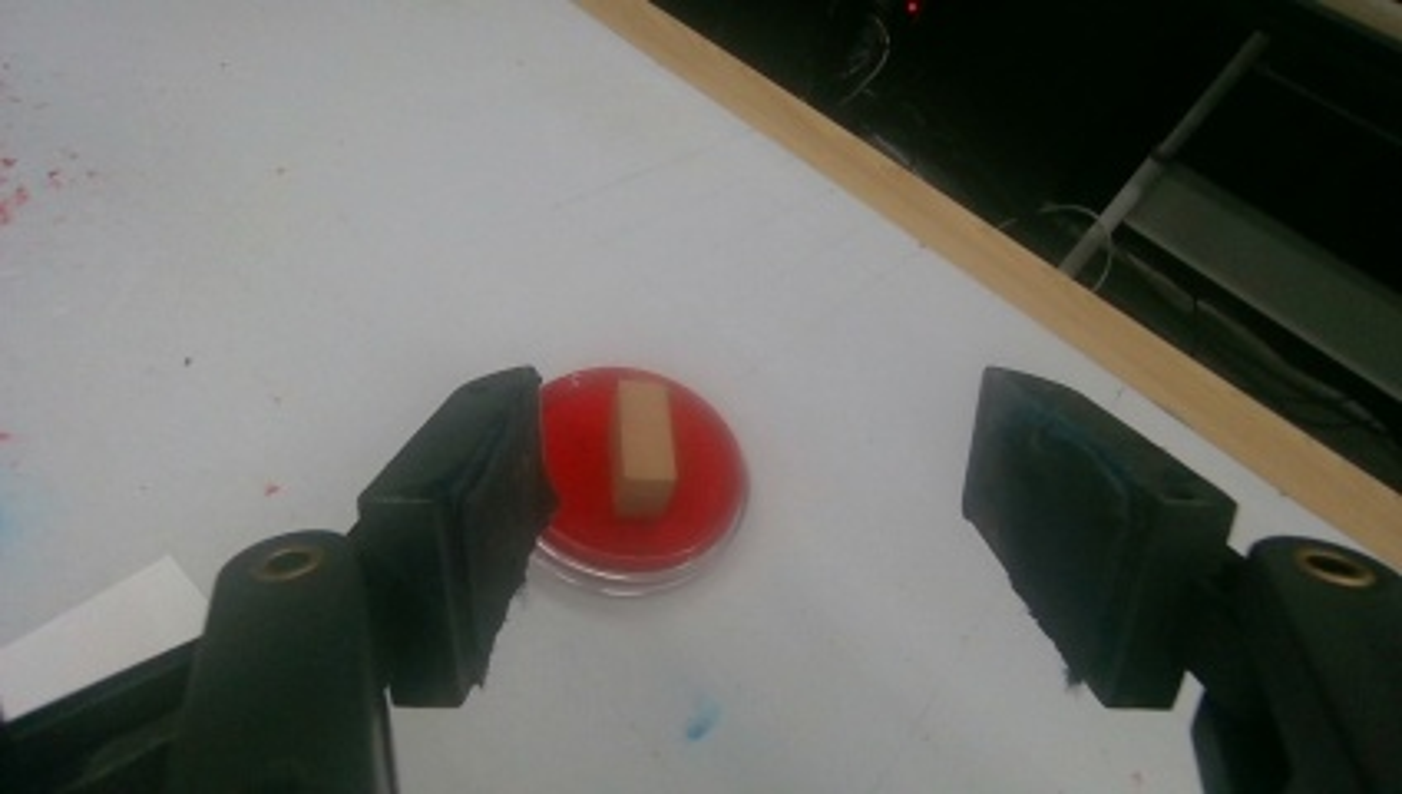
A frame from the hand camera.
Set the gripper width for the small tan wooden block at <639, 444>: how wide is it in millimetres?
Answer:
About 15 millimeters
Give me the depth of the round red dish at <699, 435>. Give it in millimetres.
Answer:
About 240 millimeters
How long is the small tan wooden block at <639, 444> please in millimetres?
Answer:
About 39 millimeters
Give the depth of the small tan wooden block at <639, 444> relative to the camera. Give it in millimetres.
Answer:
About 205 millimeters
